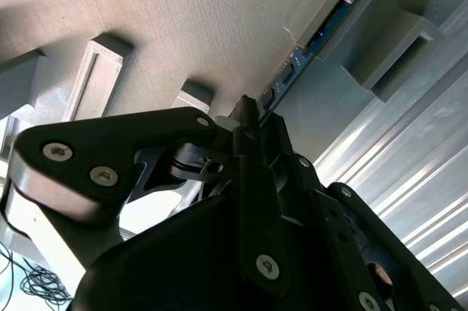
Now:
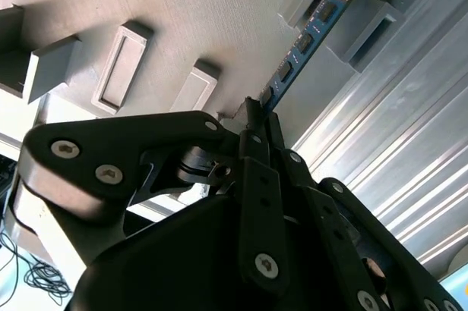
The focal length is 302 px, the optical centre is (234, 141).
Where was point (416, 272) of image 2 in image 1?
on the gripper
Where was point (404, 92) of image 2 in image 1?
[433, 118]
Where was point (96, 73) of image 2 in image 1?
[64, 94]
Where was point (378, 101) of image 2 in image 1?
[401, 128]
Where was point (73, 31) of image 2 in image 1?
[36, 45]
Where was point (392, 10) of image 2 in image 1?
[429, 26]
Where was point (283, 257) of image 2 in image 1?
on the gripper
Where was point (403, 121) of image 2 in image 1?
[429, 151]
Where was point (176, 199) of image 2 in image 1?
hidden
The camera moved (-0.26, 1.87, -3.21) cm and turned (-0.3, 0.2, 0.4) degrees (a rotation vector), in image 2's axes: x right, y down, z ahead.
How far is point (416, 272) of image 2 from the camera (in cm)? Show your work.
In image 1: it moves with the camera, so can't triangulate
Depth by eye: about 9.4 cm
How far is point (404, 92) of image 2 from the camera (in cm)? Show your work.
In image 1: (433, 118)
Lens distortion: small
With the camera's turn undone = (433, 118) rotated by (0.3, -0.2, -0.4) degrees = (431, 115)
Parallax in x = 431 - 404 = 27 px
Pixels from centre = 431 - 234 = 197 px
Depth = (focal length * move right - pixels from centre * move ahead) / parallax = (302 * (-0.26) - 197 * (-3.21)) / 27 = (-78.52 - (-632.37)) / 27 = 553.85 / 27 = 20.5 cm
